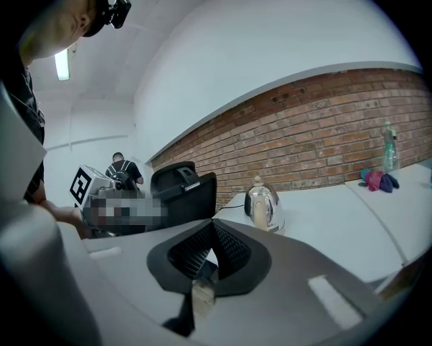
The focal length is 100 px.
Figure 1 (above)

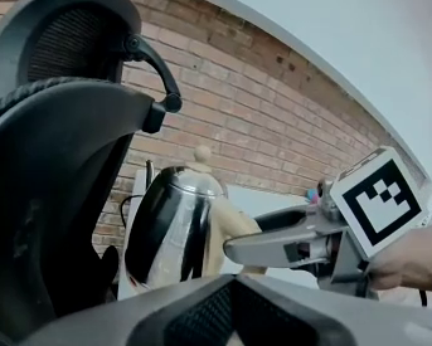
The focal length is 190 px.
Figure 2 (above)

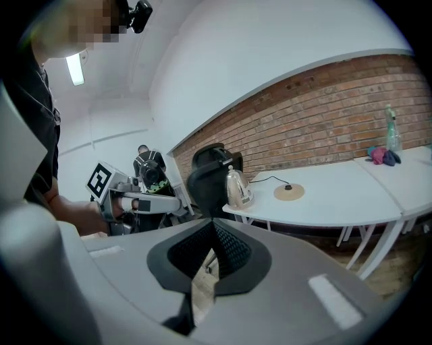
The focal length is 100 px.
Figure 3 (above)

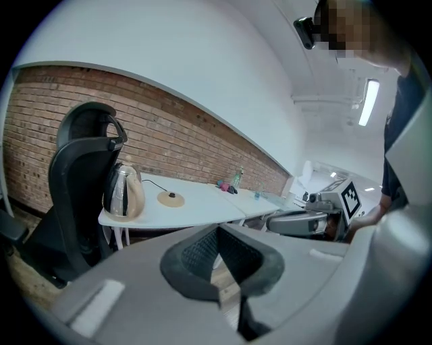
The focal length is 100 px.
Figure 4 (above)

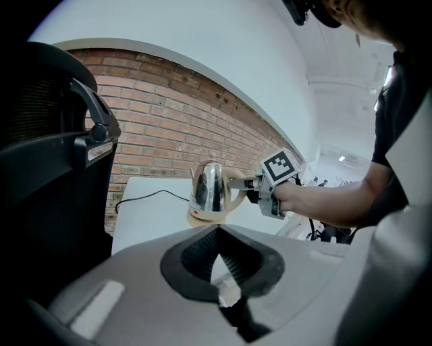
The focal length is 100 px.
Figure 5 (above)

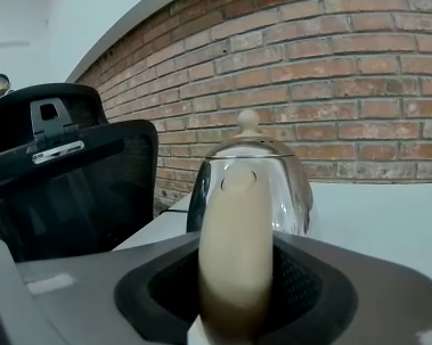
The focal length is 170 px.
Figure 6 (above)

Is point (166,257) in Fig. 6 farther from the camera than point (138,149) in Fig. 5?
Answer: No
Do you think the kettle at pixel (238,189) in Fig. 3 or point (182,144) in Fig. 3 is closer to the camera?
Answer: kettle at pixel (238,189) in Fig. 3
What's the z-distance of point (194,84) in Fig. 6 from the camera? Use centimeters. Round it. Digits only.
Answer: 60
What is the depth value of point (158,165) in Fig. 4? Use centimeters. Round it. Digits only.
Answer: 82
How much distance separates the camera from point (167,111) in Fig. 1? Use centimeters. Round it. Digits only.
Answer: 108
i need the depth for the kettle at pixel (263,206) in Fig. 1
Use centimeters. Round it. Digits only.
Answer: 31
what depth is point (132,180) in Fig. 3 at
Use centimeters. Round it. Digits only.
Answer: 20
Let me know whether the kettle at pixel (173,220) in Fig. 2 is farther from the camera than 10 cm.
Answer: Yes
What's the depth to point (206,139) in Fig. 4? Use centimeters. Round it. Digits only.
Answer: 102
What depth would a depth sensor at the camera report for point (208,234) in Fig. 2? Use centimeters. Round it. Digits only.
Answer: 23
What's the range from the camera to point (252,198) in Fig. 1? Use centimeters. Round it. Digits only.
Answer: 33
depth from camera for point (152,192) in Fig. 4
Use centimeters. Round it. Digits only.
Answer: 55
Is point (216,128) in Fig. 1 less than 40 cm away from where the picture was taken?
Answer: No
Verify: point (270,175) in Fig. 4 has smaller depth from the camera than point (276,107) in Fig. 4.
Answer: No
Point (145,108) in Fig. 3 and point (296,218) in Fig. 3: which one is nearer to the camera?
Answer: point (296,218) in Fig. 3
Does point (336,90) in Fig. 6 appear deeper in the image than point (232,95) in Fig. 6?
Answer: No
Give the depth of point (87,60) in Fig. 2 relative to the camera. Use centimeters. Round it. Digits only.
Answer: 18
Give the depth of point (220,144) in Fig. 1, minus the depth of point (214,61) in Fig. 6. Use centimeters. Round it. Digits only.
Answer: 39
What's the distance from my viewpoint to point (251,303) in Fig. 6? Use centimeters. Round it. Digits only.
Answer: 8
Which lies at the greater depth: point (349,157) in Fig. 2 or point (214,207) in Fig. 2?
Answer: point (349,157) in Fig. 2
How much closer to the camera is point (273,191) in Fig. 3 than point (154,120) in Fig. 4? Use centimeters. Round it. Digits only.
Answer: 14
